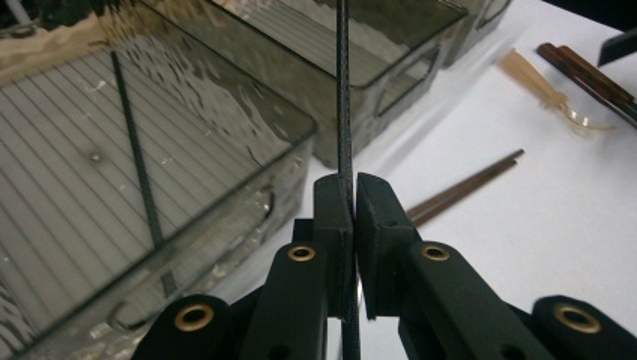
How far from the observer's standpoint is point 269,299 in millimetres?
58

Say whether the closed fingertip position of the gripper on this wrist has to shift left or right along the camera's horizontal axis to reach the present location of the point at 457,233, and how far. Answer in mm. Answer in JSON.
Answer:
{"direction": "right", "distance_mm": 88}

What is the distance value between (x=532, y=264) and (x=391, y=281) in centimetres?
19.4

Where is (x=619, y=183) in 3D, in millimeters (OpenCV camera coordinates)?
(256, 3, 275)

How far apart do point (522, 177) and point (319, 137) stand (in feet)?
0.57

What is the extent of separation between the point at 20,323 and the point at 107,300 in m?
0.10

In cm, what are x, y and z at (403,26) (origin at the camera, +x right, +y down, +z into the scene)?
(8.0, -14.5, 30.6)

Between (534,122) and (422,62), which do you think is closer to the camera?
(422,62)

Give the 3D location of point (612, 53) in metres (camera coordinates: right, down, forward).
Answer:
(0.273, -0.118, 0.301)

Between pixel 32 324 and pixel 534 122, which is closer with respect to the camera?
pixel 32 324

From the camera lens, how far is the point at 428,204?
23.7cm

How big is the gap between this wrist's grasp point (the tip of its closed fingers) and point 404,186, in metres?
0.14

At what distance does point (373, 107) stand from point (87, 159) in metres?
0.20

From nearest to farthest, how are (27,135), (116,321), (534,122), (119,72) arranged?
(116,321), (27,135), (119,72), (534,122)

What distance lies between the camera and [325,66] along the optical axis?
0.32 m

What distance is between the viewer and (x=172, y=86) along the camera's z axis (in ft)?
0.84

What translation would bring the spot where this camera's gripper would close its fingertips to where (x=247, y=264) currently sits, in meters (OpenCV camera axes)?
(-0.053, 0.044, 0.084)

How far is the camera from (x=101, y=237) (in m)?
0.19

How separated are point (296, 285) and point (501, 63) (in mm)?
388

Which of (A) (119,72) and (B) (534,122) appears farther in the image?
(B) (534,122)

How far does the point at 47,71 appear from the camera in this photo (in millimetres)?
266

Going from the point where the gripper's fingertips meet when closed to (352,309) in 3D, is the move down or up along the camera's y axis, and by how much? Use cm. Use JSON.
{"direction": "down", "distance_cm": 2.5}

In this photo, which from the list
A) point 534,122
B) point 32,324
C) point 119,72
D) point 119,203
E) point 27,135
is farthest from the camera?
point 534,122

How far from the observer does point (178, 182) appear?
8.68 inches

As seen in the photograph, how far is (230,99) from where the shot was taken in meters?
0.21

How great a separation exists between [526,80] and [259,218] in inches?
12.69

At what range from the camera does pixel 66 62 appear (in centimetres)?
27.5
